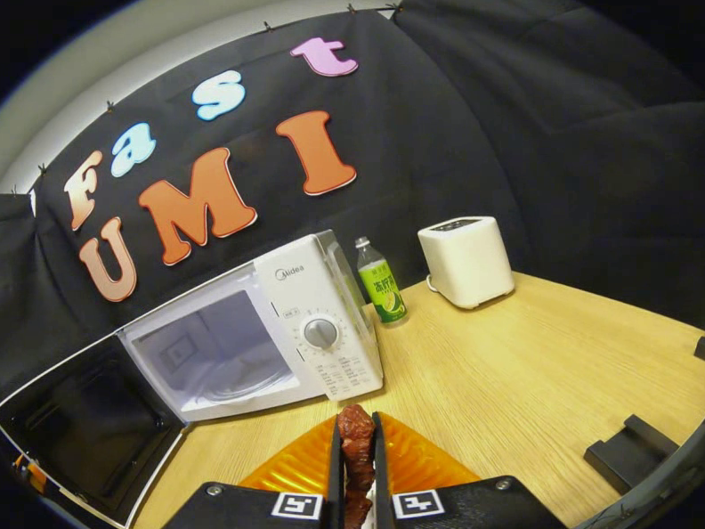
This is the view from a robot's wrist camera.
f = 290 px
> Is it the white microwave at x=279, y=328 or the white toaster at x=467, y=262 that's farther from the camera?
the white toaster
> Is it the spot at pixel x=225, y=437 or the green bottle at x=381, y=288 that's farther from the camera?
the green bottle at x=381, y=288
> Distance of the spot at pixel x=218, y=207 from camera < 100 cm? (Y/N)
Y
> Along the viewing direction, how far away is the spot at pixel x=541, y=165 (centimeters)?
61.5 cm
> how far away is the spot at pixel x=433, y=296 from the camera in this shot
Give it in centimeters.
63.6 cm
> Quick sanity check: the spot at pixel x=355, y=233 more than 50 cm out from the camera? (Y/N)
Y
